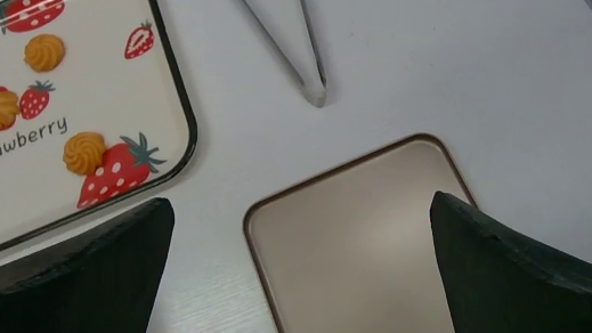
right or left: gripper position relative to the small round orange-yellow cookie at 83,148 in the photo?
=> right
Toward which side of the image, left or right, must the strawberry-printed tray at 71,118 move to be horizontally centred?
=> right
